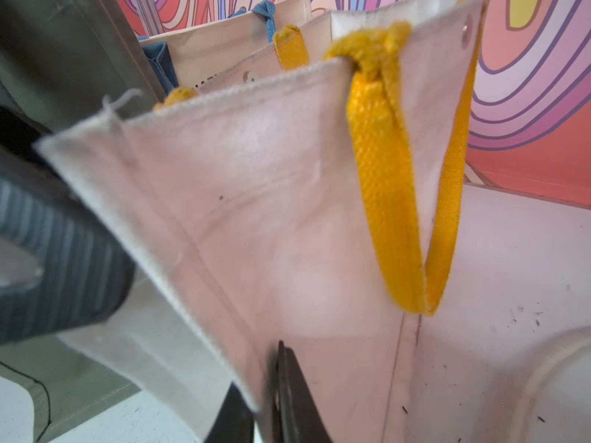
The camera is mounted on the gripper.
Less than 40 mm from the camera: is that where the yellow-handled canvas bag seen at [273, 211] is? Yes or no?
No.

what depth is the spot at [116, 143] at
Roughly 45 mm.

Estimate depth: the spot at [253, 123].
Roughly 63 mm.

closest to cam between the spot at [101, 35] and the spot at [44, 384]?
The spot at [101, 35].

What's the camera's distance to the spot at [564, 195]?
Roughly 382 mm.

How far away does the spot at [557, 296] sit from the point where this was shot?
Roughly 274 mm.

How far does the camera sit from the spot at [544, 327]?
Roughly 253 mm.

